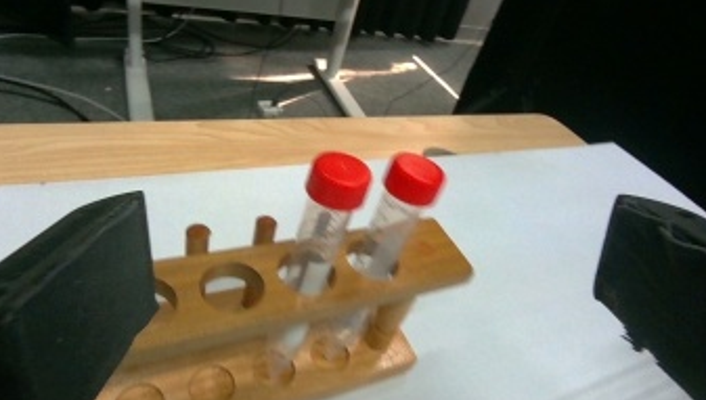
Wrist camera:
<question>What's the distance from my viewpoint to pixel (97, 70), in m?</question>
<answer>1.464</answer>
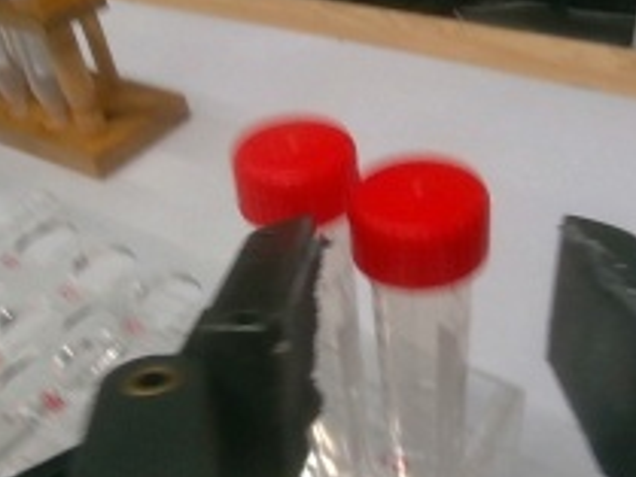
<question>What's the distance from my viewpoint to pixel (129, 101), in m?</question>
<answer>0.371</answer>
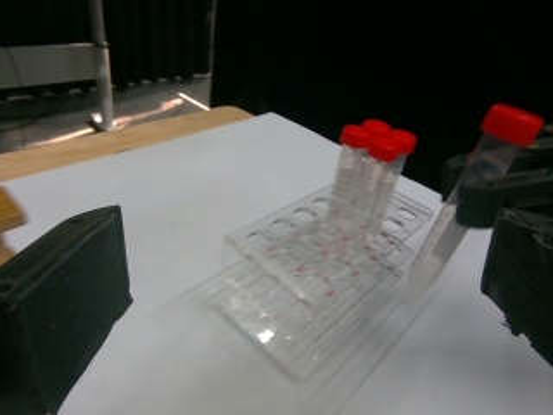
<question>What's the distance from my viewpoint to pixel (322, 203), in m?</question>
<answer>0.298</answer>
